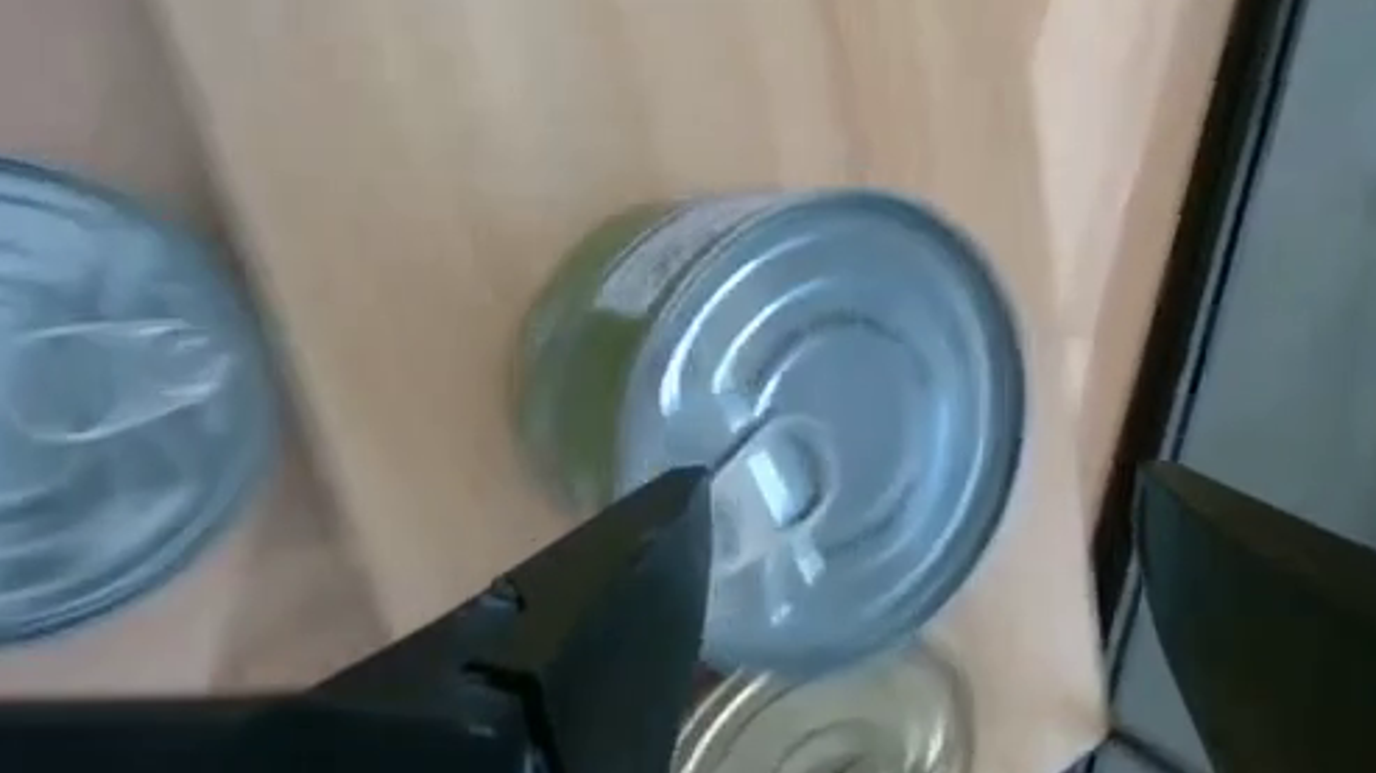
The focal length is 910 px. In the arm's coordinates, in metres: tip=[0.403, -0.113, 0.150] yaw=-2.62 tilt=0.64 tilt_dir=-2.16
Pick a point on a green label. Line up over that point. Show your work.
Green label: pixel (581, 366)
Going straight down, the gripper lands at: (720, 448)
Error right in the image ≈ -0.010 m
Error up in the image ≈ 0.011 m
Image right, in the arm's axes = (cos(yaw), sin(yaw)) = (cos(-2.62), sin(-2.62)) = (-0.867, -0.498)
Image up, in the arm's axes = (-sin(yaw), cos(yaw)) = (0.498, -0.867)
Move = error right · image right + error up · image up = -0.010 · (-0.867, -0.498) + 0.011 · (0.498, -0.867) = (0.014, -0.005) m
New position = tip + move = (0.403, -0.113) + (0.014, -0.005) = (0.417, -0.118) m
Distance to move = √(0.014² + (-0.005)²) = 0.015 m
Lined up before the move (within 0.02 m)? 0.015 < 0.02, so yes
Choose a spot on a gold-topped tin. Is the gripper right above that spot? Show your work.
Gold-topped tin: pixel (833, 766)
Going straight down, the gripper lands at: (720, 448)
Error right in the image ≈ 0.045 m
Error up in the image ≈ -0.084 m
Image right, in the arm's axes = (cos(yaw), sin(yaw)) = (cos(-2.62), sin(-2.62)) = (-0.867, -0.498)
Image up, in the arm's axes = (-sin(yaw), cos(yaw)) = (0.498, -0.867)
Move = error right · image right + error up · image up = 0.045 · (-0.867, -0.498) + (-0.084) · (0.498, -0.867) = (-0.081, 0.050) m
New position = tip + move = (0.403, -0.113) + (-0.081, 0.050) = (0.322, -0.063) m
Distance to move = √((-0.081)² + 0.050²) = 0.095 m
Lined up (within 0.02 m)? 0.095 ≥ 0.02, so no
